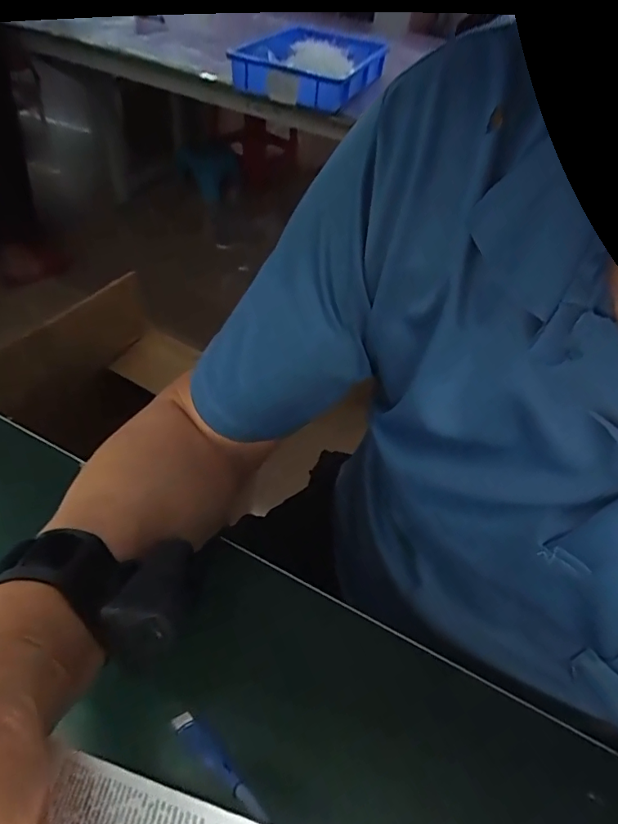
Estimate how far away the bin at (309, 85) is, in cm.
116.3
